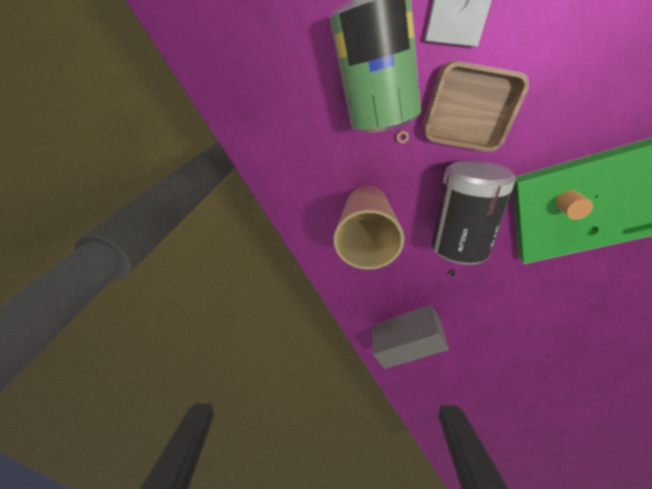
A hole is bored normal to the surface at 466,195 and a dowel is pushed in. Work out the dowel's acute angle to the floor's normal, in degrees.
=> 33
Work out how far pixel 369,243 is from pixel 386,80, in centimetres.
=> 19
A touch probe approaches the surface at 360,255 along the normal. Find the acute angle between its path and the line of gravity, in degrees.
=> 83
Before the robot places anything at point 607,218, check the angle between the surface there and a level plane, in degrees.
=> 0
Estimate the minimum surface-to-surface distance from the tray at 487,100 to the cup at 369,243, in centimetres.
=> 8
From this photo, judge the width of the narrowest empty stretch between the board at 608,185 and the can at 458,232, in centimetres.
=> 2
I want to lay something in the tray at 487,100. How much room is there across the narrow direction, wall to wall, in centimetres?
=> 7
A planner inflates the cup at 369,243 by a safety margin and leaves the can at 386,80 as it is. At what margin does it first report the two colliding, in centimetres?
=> 8
